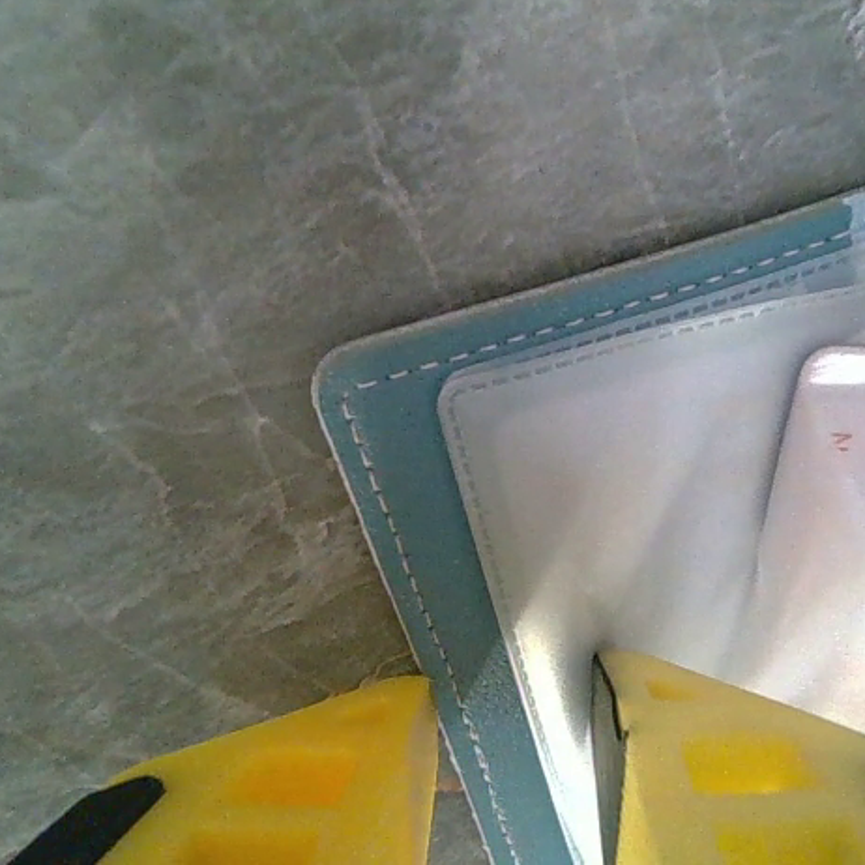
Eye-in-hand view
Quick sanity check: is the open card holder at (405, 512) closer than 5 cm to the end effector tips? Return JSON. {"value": true}
